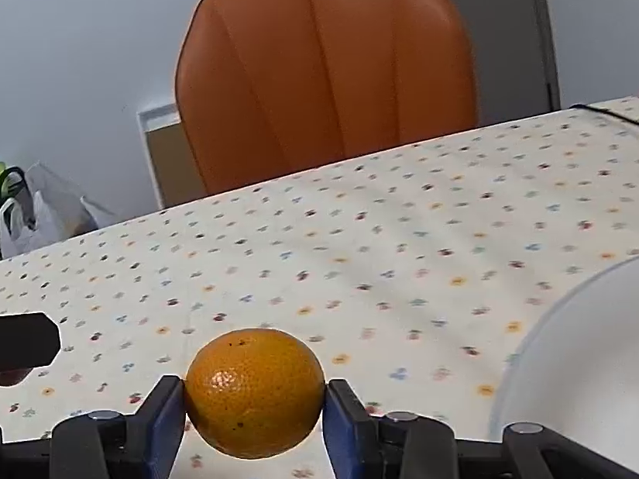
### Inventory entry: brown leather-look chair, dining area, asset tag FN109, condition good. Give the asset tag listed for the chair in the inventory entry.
FN109

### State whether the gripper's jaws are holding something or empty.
Holding something

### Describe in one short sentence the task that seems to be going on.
A gripper is picking up or moving an orange fruit at a table with a white plate.

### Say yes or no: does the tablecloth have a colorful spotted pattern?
Yes, it does.

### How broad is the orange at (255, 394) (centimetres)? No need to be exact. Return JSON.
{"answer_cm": 3}

